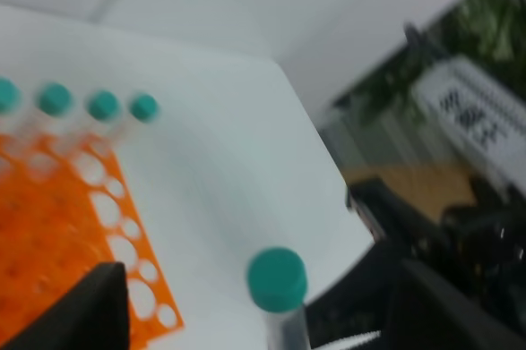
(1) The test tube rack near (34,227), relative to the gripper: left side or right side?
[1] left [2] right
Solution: [1]
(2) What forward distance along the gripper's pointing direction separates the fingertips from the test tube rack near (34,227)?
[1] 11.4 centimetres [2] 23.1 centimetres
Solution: [2]
